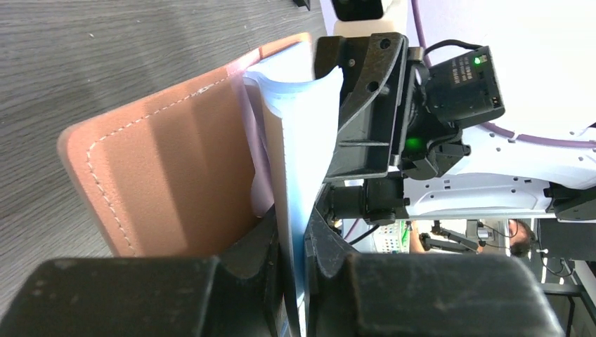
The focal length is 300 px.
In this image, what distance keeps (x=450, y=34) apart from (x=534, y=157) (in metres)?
0.412

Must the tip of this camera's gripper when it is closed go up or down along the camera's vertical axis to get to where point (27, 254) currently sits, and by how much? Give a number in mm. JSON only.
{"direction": "down", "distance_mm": 26}

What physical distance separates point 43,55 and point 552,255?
46.00 inches

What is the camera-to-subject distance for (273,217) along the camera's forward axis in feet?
0.375

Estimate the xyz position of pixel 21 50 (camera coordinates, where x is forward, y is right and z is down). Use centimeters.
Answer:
(16.1, -14.8, -6.4)

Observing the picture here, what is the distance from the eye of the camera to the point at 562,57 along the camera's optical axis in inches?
24.26

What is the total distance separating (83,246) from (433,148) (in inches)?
12.40

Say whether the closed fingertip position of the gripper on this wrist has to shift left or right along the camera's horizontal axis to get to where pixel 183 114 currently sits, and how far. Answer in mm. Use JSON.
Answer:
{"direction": "left", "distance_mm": 36}

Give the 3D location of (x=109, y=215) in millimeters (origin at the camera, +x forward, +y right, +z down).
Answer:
(87, -54, 13)

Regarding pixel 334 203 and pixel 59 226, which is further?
pixel 334 203

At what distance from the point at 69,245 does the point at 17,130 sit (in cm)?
6.8

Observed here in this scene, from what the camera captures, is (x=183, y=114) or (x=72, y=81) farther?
(x=72, y=81)

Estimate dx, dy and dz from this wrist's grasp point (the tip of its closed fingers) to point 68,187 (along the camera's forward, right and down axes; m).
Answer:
(0.027, -0.132, -0.007)

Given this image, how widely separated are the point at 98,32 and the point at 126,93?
41 millimetres

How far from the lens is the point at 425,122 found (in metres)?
0.300

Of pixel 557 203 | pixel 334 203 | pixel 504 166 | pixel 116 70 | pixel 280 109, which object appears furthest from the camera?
pixel 334 203

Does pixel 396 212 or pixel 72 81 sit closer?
pixel 72 81

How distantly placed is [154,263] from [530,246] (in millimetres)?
1167

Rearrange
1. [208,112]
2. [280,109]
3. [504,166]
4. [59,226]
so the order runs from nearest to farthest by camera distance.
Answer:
[280,109] < [208,112] < [59,226] < [504,166]

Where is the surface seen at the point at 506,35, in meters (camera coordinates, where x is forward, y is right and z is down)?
(0.621, 0.431, -0.277)

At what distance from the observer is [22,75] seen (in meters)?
0.161

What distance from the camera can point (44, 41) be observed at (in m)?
0.171

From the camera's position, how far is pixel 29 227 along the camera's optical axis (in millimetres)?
157

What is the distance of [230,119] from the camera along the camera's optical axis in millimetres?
124

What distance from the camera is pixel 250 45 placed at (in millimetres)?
380

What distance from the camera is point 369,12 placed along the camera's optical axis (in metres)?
0.230

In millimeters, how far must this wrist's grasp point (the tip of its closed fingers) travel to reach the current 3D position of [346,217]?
431
